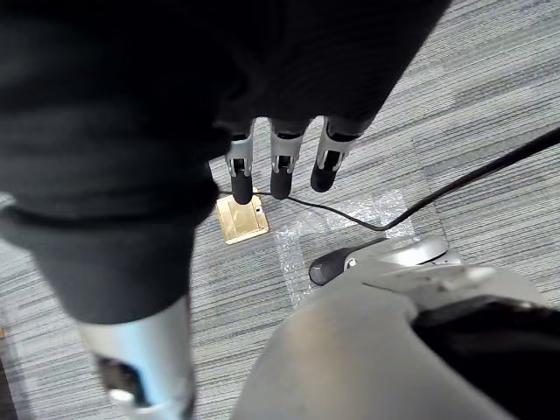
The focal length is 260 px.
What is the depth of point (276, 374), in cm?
8.7
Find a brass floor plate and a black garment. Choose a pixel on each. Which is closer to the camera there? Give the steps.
Brass floor plate: at (241, 222), depth ≈ 65.9 cm
Black garment: at (115, 87), depth ≈ 3.7 cm
Comparison: 3.7 < 65.9
Answer: black garment
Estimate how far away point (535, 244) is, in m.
0.556
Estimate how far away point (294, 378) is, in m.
0.082
